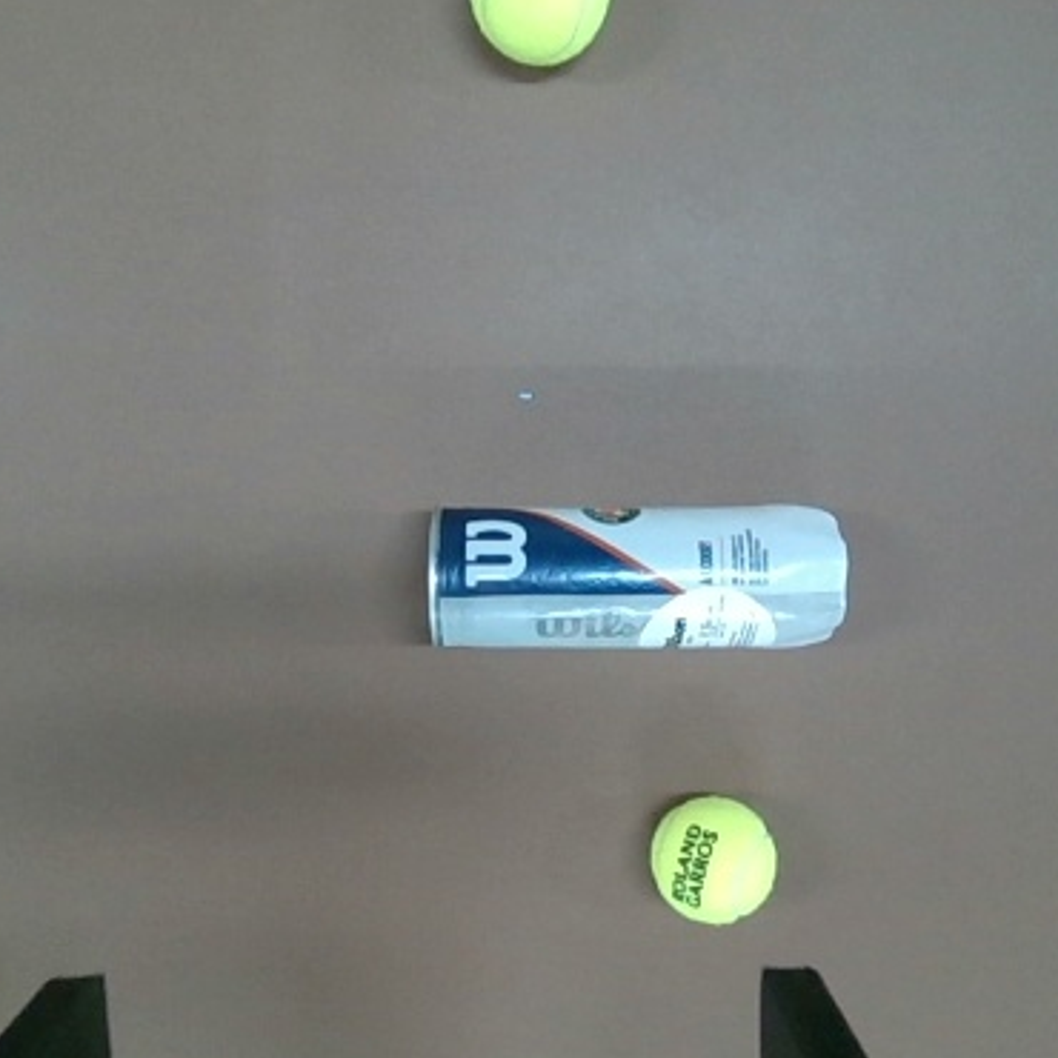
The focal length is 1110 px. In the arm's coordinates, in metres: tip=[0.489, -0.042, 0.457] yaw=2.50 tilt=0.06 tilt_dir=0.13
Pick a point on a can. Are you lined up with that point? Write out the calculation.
Can: pixel (518, 579)
Where the gripper would land: (514, 581)
Offset right in the image: about 0.002 m
Offset up in the image: about 0.001 m
Image right, in the arm's axes = (cos(yaw), sin(yaw)) = (cos(2.50), sin(2.50)) = (-0.801, 0.598)
Image up, in the arm's axes = (-sin(yaw), cos(yaw)) = (-0.598, -0.801)
Move = offset right * image right + offset up * image up = 0.002 * (-0.801, 0.598) + 0.001 * (-0.598, -0.801) = (-0.002, 0.000) m
Goal = tip + move = (0.489, -0.042) + (-0.002, 0.000) = (0.487, -0.042) m
Length of the move = sqrt((-0.002)^2 + 0.000^2) = 0.002 m
Lined up (within 0.02 m)? 0.002 < 0.02, so yes
